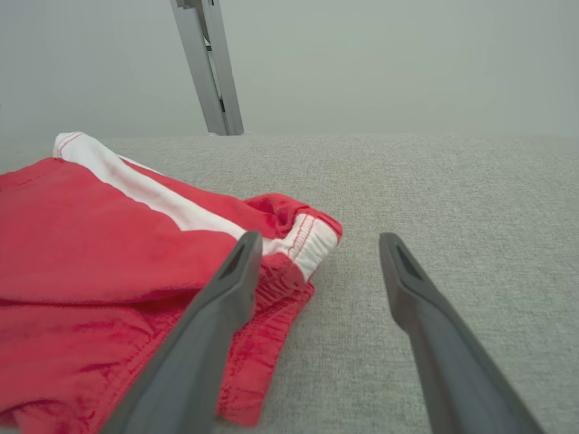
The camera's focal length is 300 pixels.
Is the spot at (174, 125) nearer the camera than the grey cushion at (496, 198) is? No
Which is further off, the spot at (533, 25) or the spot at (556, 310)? spot at (533, 25)
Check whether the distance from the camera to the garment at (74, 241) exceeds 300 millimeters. No
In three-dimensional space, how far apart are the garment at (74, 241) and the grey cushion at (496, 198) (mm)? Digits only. 263
